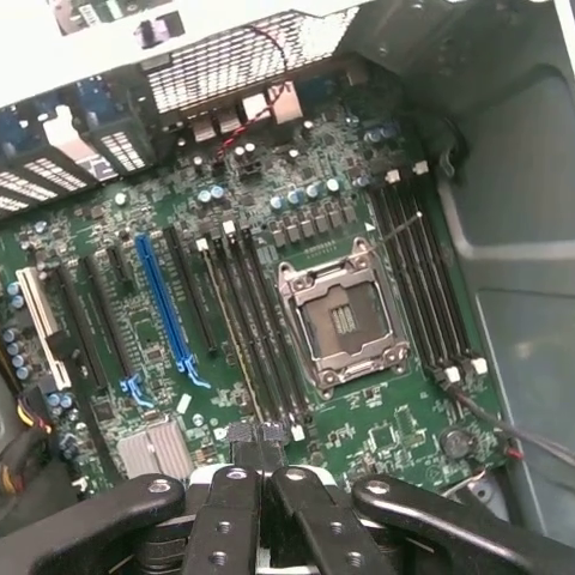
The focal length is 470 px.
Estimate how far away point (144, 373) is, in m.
0.335
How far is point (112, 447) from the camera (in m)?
0.338
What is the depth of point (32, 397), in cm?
31.8
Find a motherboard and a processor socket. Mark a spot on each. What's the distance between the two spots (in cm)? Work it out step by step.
Motherboard: pixel (270, 278), depth ≈ 33.3 cm
Processor socket: pixel (347, 328), depth ≈ 33.5 cm
Offset across the image ≈ 6.6 cm
Depth offset = 33.5 - 33.3 = 0.2 cm
Straight-line distance = √(offset across the image² + depth offset²) = √(6.6² + 0.2²) = 6.6 cm
